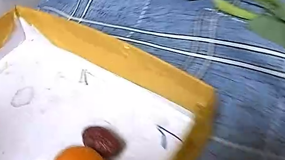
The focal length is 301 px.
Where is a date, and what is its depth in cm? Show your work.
Pixel: (103, 141)
Endpoints: (86, 128), (121, 153)
Span in pixels = √((121 − 86)² + (153 − 128)²) = 43 px
Actual span ≈ 2.9 cm
Distance from the camera = focal length × actual span ÷ span in pixels = 301 × 2.9 ÷ 43 = 20.3 cm
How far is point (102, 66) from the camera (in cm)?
25.0
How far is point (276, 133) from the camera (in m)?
0.19
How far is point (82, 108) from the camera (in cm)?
23.4
